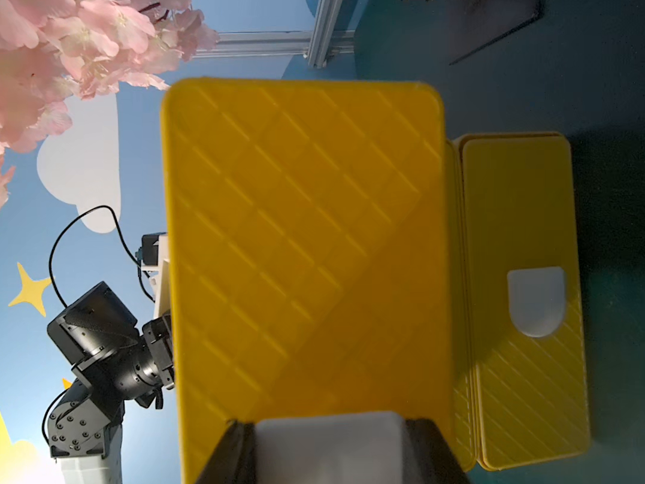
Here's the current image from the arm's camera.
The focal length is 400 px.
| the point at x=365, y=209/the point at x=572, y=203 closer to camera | the point at x=365, y=209 |
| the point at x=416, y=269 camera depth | 9.7 cm |
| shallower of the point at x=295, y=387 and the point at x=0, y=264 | the point at x=295, y=387 |
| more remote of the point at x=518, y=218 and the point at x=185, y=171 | the point at x=518, y=218 |
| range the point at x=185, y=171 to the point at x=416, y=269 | 5.8 cm |
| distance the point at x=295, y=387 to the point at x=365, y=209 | 4.2 cm |
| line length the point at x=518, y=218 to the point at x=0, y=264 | 96.4 cm |
